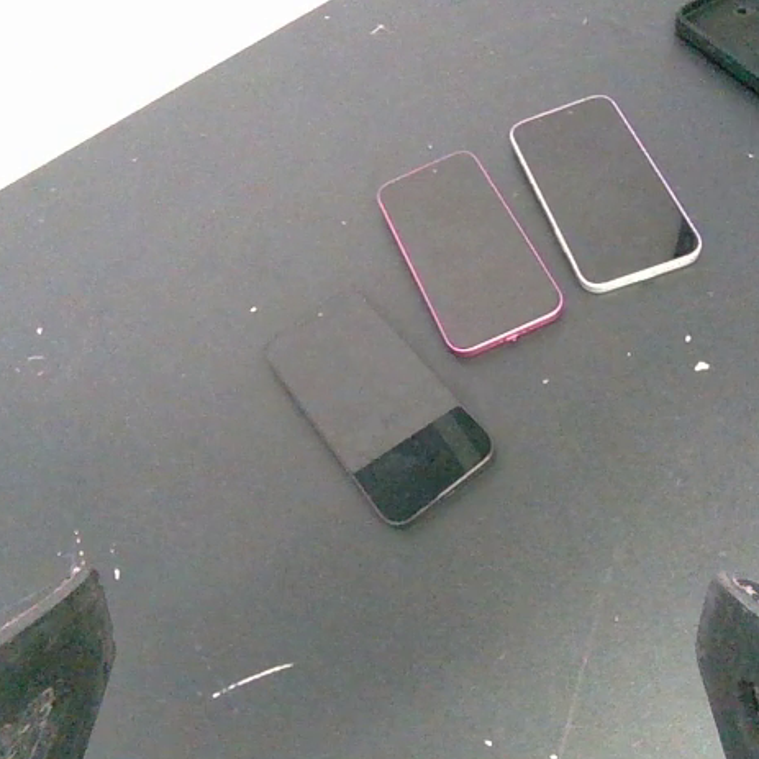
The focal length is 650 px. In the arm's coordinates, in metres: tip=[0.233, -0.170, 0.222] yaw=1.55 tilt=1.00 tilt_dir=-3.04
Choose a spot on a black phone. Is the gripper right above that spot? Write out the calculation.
Black phone: pixel (395, 428)
Where the gripper would land: (501, 718)
Error right in the picture ~ -0.047 m
Error up in the picture ~ 0.142 m
Picture right, in the arm's axes = (cos(yaw), sin(yaw)) = (cos(1.55), sin(1.55)) = (0.021, 1.000)
Picture up, in the arm's axes = (-sin(yaw), cos(yaw)) = (-1.000, 0.021)
Move = error right * picture right + error up * picture up = -0.047 * (0.021, 1.000) + 0.142 * (-1.000, 0.021) = (-0.143, -0.044) m
Target = tip + move = (0.233, -0.170) + (-0.143, -0.044) = (0.090, -0.214) m
Length of the move = sqrt((-0.143)**2 + (-0.044)**2) = 0.150 m
Lined up (within 0.02 m)? 0.150 >= 0.02, so no
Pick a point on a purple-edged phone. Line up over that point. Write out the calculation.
Purple-edged phone: pixel (487, 287)
Where the gripper would land: (501, 718)
Error right in the picture ~ 0.008 m (as if seen from straight overhead; perspective puts the point's pixel left of the landing spot)
Error up in the picture ~ 0.226 m
Picture right, in the arm's axes = (cos(yaw), sin(yaw)) = (cos(1.55), sin(1.55)) = (0.021, 1.000)
Picture up, in the arm's axes = (-sin(yaw), cos(yaw)) = (-1.000, 0.021)
Move = error right * picture right + error up * picture up = 0.008 * (0.021, 1.000) + 0.226 * (-1.000, 0.021) = (-0.226, 0.013) m
Target = tip + move = (0.233, -0.170) + (-0.226, 0.013) = (0.007, -0.157) m
Length of the move = sqrt((-0.226)**2 + 0.013**2) = 0.226 m
Lined up before moving (within 0.02 m)? 0.226 >= 0.02, so no
